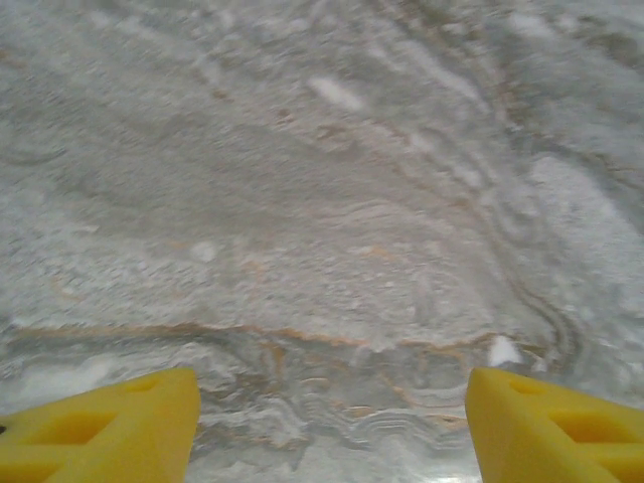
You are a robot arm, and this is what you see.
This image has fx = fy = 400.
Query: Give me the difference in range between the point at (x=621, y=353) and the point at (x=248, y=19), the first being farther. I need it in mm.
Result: 37 millimeters
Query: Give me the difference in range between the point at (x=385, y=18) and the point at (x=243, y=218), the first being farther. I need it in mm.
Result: 35 millimeters
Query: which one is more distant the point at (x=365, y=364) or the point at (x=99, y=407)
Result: The point at (x=365, y=364)
